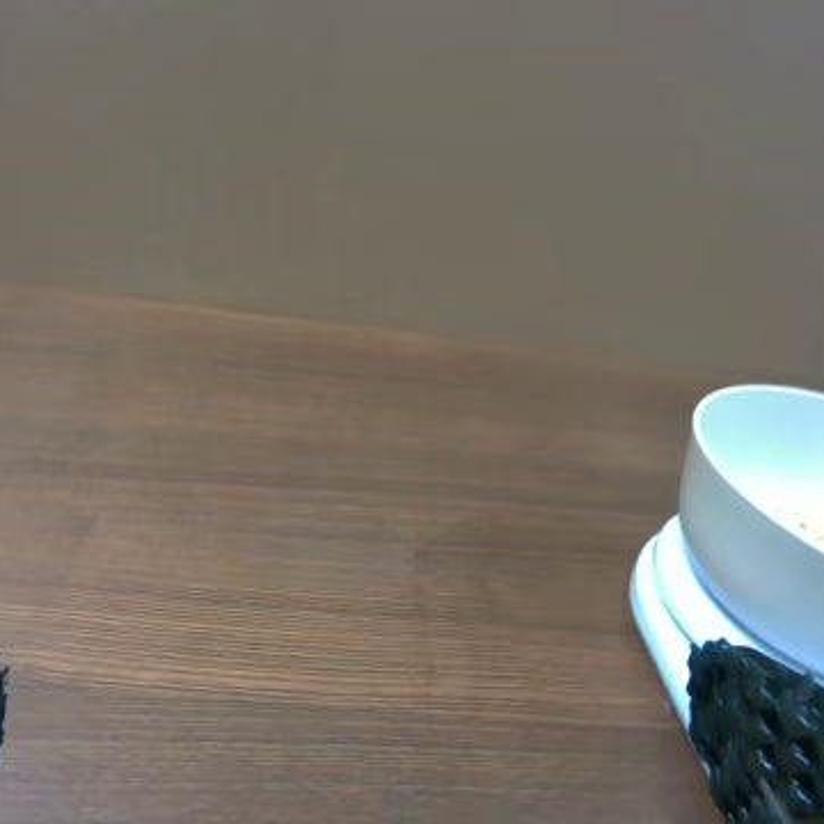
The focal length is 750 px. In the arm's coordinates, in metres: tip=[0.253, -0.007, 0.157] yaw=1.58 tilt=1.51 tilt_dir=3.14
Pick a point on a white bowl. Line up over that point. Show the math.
White bowl: at (804, 456)
Where the gripper would land: below the picture
Gap right in the picture ≈ 0.245 m
Gap up in the picture ≈ 0.257 m
Picture right, in the arm's axes = (cos(yaw), sin(yaw)) = (cos(1.58), sin(1.58)) = (-0.009, 1.000)
Picture up, in the arm's axes = (-sin(yaw), cos(yaw)) = (-1.000, -0.009)
Move = gap right × picture right + gap up × picture up = 0.245 × (-0.009, 1.000) + 0.257 × (-1.000, -0.009) = (-0.259, 0.243) m
Target = tip + move = (0.253, -0.007) + (-0.259, 0.243) = (-0.006, 0.236) m
Distance to move = √((-0.259)² + 0.243²) = 0.355 m
Lined up already (within 0.02 m)? 0.355 ≥ 0.02, so no
